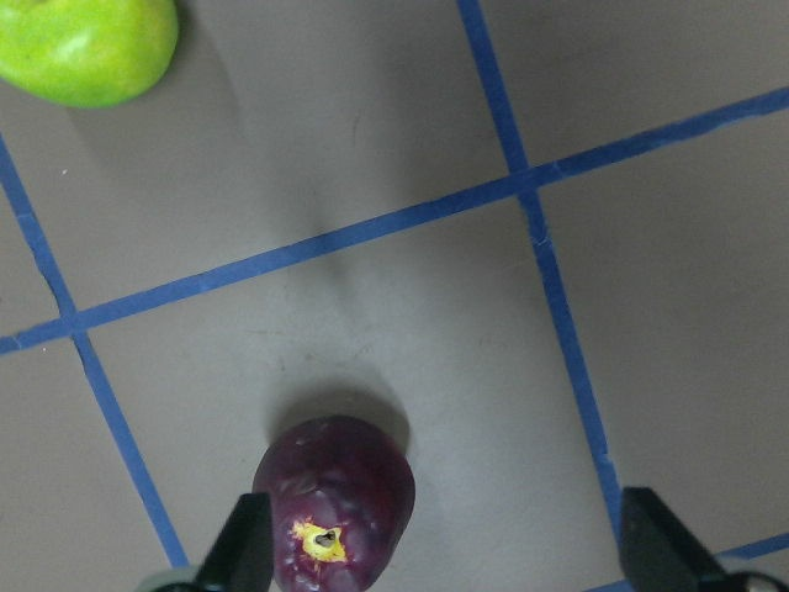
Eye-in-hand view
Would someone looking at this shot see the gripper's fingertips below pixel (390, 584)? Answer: no
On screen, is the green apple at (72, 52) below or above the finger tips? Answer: above
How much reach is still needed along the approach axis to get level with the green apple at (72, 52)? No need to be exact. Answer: 7 cm
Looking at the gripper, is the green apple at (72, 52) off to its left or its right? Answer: left
